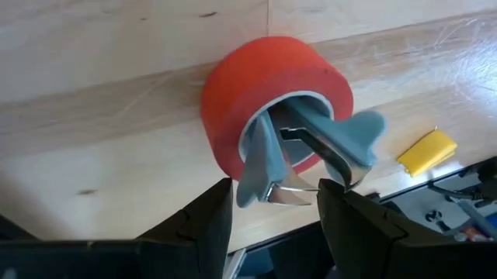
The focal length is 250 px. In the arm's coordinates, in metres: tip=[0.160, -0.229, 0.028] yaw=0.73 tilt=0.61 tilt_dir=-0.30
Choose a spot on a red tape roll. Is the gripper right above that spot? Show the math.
Red tape roll: at (275, 67)
Spot straight below the gripper: (250, 138)
Gap right in the image ≈ 0.001 m
Gap up in the image ≈ 0.052 m
Image right, in the arm's axes = (cos(yaw), sin(yaw)) = (cos(0.73), sin(0.73)) = (0.745, 0.667)
Image up, in the arm's axes = (-sin(yaw), cos(yaw)) = (-0.667, 0.745)
Move = gap right × image right + gap up × image up = 0.001 × (0.745, 0.667) + 0.052 × (-0.667, 0.745) = (-0.034, 0.039) m
Goal = tip + move = (0.160, -0.229) + (-0.034, 0.039) = (0.126, -0.190) m
Distance to move = √((-0.034)² + 0.039²) = 0.052 m
Lined up (within 0.02 m)? 0.052 ≥ 0.02, so no
